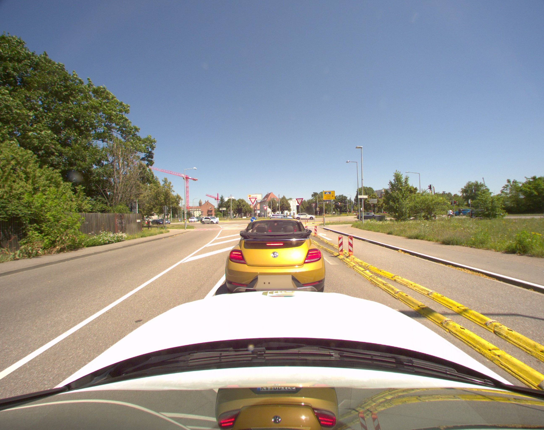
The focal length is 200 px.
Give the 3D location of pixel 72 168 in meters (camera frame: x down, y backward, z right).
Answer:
(-3.28, -14.84, -14.85)

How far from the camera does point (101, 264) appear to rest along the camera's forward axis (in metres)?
7.46

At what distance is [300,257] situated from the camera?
3339 mm

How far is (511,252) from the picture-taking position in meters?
6.45

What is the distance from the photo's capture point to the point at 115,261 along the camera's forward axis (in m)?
7.92

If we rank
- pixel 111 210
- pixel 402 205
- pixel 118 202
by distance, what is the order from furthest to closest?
pixel 402 205
pixel 118 202
pixel 111 210

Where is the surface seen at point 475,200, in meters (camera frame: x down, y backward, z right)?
(-1.57, -23.85, 23.35)

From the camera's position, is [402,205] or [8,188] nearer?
[8,188]

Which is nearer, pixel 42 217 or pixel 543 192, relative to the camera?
pixel 42 217

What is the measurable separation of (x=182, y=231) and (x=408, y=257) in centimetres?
2438

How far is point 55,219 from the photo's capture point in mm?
10133

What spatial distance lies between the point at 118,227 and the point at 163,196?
22.5 m

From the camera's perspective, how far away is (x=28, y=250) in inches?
340

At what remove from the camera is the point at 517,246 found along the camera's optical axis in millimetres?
6409

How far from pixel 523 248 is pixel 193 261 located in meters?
10.6

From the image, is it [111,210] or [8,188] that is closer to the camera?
[8,188]

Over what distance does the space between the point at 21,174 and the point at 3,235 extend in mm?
4363

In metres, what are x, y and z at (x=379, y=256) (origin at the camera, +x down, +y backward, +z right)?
(1.50, -7.34, 3.74)

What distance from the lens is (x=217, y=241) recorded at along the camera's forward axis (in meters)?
12.9

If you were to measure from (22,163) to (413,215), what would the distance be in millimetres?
32487

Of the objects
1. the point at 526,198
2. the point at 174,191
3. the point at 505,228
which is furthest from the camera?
the point at 526,198

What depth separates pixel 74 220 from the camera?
10704 mm

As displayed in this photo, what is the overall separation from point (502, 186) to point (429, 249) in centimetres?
6194
